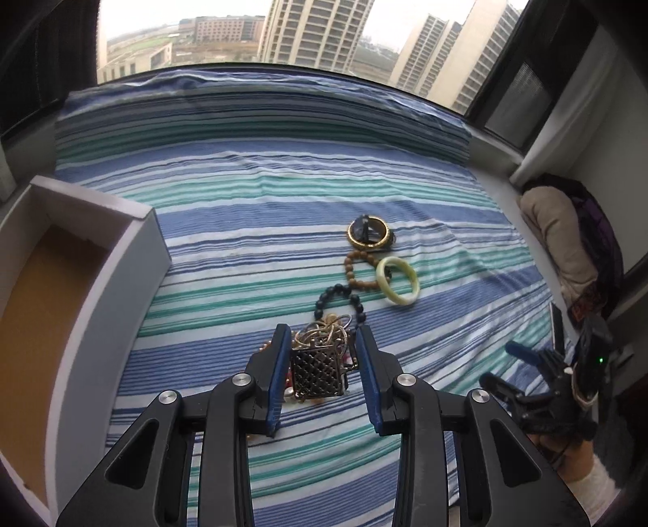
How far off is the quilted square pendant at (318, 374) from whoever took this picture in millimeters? 129 mm, roughly.
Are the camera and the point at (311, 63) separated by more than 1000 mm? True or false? False.
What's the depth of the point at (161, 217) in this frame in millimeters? 315 mm.
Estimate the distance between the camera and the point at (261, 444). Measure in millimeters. I'd say 208 mm.
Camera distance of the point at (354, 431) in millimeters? About 237 mm from the camera.
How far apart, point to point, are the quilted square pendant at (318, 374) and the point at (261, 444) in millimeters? That's roughly 159 mm.
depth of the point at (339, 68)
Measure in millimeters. I'd say 538 mm.
